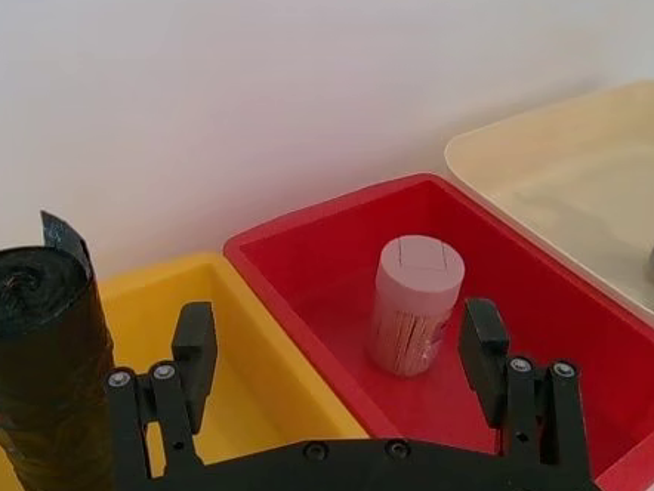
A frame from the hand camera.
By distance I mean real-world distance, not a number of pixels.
Tell me how far it is between point (567,231) and point (530,86). Reply in plain English.
Straight-line distance, point (567,231) to point (530,86): 153 mm.

depth of point (364,145)
Reply in plain English.
The scene depth at point (364,145) is 485 mm.

Please tell me whether point (527,259) or point (34,277) is farther from the camera. Reply in plain English.
Between point (34,277) and point (527,259), the one that lies farther from the camera is point (527,259).

Measured from the camera, is point (638,400) farther than point (567,231)?
nope

What distance is point (530,86) from the camera at? Reply in plain English.
Along the camera's viewing axis, point (530,86) is 572 mm out.

Depth reading at point (92,105)? Reply in plain English.
Point (92,105) appears at a camera distance of 339 mm.

how far point (364,145) from point (34,277)
Reply in plain English.
The 3D distance between point (364,145) and point (34,277) comes to 331 mm.

